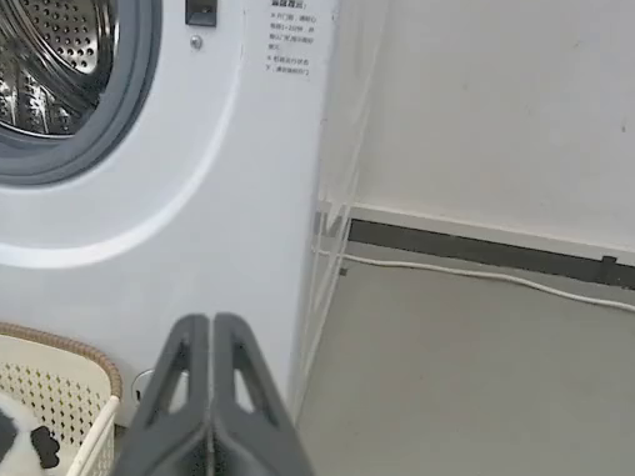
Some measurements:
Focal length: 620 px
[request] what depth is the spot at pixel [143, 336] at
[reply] Around 57 cm.
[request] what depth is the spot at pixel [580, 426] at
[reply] Around 80 cm.
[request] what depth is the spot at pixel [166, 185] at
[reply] Around 50 cm.
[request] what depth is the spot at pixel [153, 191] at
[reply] Around 51 cm.
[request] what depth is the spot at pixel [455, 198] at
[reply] Around 104 cm.
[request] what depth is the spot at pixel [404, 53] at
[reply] Around 94 cm.
